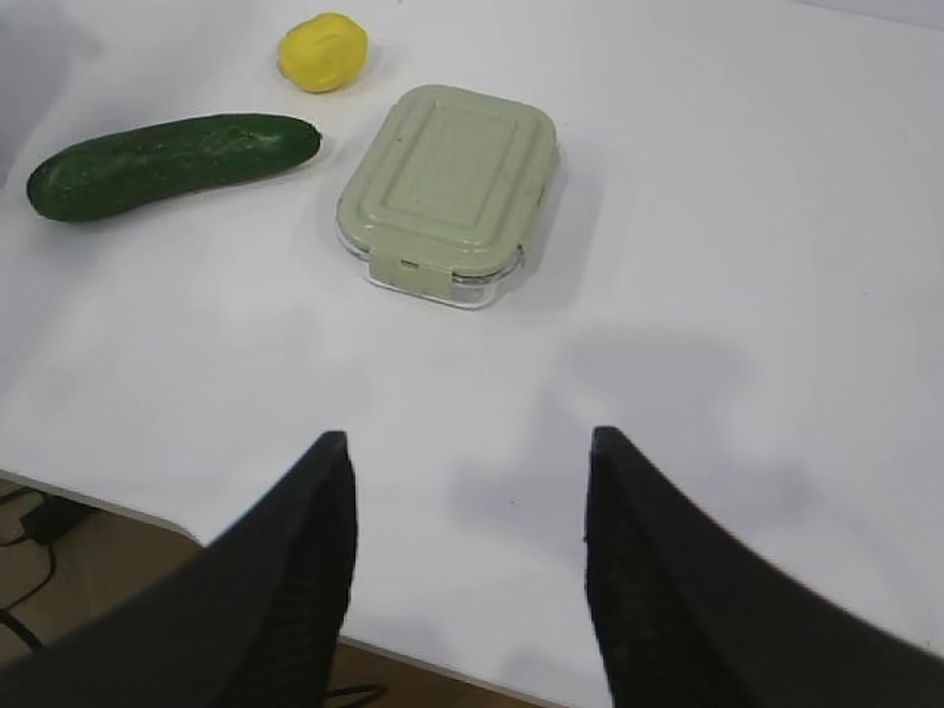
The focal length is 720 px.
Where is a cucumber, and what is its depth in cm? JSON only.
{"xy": [170, 162], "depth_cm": 42.9}
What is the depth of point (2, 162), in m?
0.474
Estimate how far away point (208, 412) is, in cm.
37.6
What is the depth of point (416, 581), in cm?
33.2
